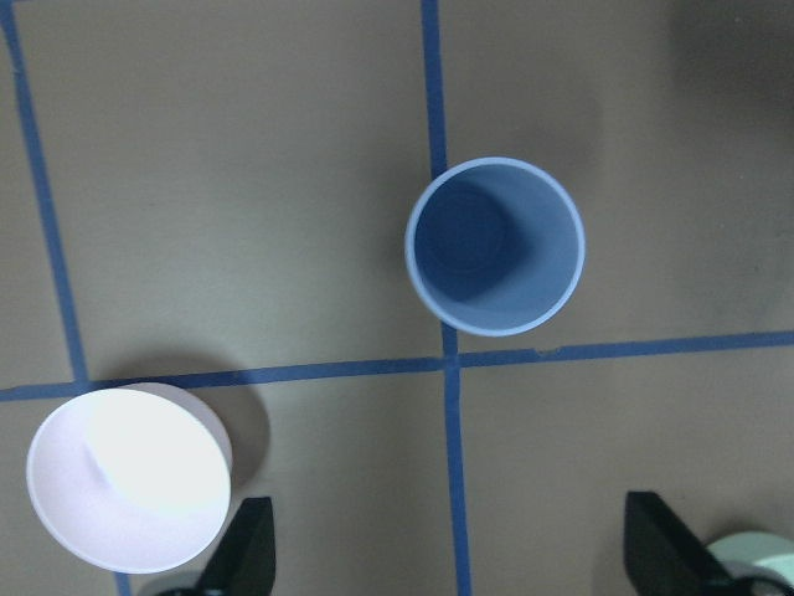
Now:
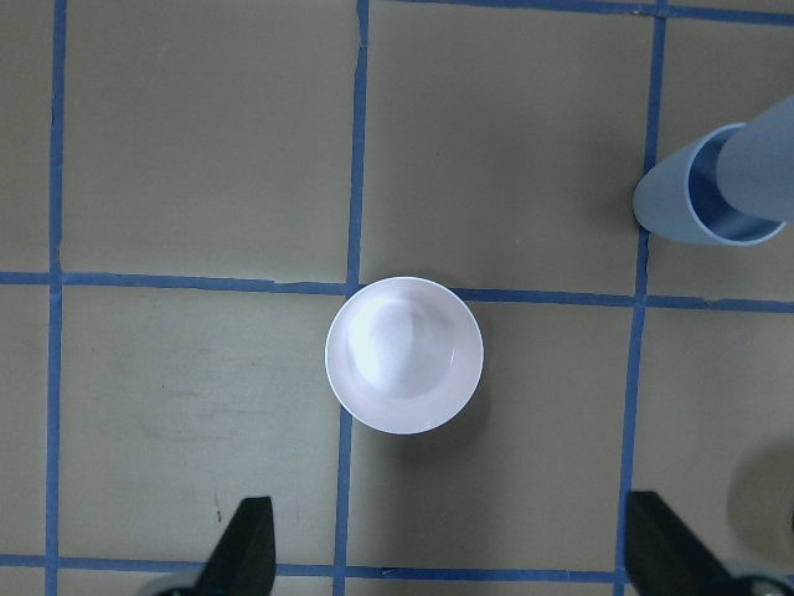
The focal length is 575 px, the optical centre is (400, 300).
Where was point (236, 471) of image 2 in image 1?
out of view
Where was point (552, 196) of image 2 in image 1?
[316, 242]
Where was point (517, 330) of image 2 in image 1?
[300, 415]
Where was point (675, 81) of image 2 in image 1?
[462, 59]
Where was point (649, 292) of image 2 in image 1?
[461, 350]
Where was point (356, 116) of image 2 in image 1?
[35, 169]
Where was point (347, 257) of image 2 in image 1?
[68, 351]
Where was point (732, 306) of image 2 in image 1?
[574, 352]
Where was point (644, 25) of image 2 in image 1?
out of view
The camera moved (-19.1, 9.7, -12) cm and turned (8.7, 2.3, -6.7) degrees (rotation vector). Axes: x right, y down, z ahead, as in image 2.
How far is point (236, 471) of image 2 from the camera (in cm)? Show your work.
Match in image 1: out of view, so can't triangulate
Depth ≈ 48.1 cm
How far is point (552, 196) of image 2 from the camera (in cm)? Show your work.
Match in image 1: (316, 242)
Lens distortion: small
With the camera's turn undone = (316, 242) rotated by (-8.7, -2.3, 6.7) degrees = (295, 318)
Disparity in x = 295 − 552 = -257 px
Pixels from centre = 295 − 400 = -105 px
Depth = (focal length × move right − pixels from centre × move ahead) ÷ disparity = (575 × (-19.1) − (-105) × (-12)) ÷ (-257) = (-10982.5 − 1260) ÷ (-257) = -12242.5 ÷ (-257) = 47.6 cm
